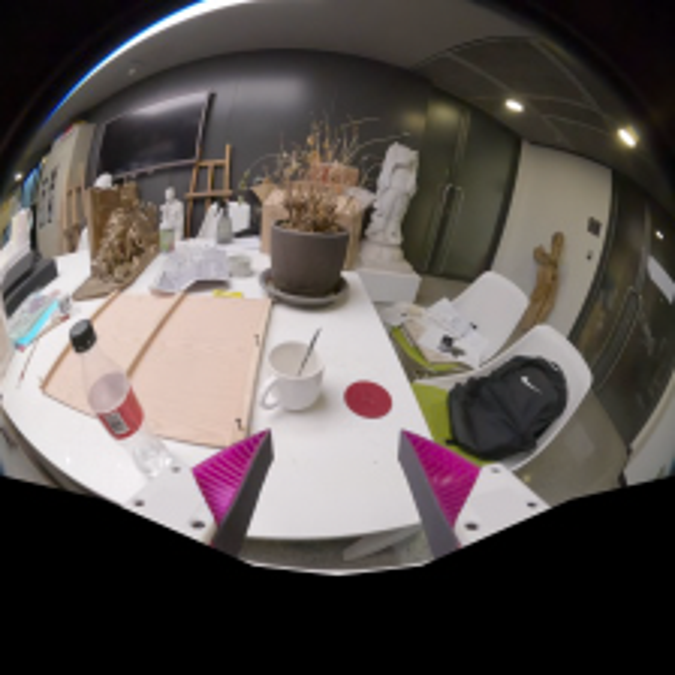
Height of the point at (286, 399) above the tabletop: 3.8 cm
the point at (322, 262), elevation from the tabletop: 12.6 cm
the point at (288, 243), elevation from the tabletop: 16.6 cm
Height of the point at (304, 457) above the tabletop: 0.0 cm
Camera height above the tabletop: 35.9 cm
